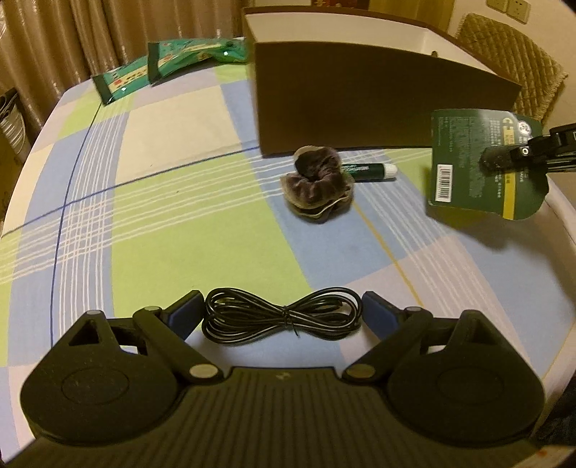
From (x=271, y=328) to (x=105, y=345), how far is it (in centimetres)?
10.3

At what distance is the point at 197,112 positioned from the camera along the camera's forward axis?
31.5 centimetres

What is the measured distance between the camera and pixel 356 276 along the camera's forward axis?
0.611 feet

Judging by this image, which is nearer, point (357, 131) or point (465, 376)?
point (465, 376)

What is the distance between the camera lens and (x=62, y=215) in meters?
0.217

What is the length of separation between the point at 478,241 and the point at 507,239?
0.156 feet

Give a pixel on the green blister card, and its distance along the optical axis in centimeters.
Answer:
(460, 159), 16.6 centimeters

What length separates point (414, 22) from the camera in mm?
330

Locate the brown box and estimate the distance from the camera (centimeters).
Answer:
(378, 104), 22.5 centimeters

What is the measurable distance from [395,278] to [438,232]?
68 mm

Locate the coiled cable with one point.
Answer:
[283, 318]

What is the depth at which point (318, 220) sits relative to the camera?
0.708 feet

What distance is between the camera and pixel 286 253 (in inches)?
7.81

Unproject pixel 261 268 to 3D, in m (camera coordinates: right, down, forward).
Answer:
(-0.016, 0.028, 0.190)

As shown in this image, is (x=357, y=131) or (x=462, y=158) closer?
(x=462, y=158)

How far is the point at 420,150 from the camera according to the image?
0.908 feet

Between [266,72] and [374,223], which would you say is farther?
[374,223]

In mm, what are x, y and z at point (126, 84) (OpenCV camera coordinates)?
(-275, -254, 362)

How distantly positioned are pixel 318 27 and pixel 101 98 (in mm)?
387

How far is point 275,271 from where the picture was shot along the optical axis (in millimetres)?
189

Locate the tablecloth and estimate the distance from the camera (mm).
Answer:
(179, 223), 213 mm
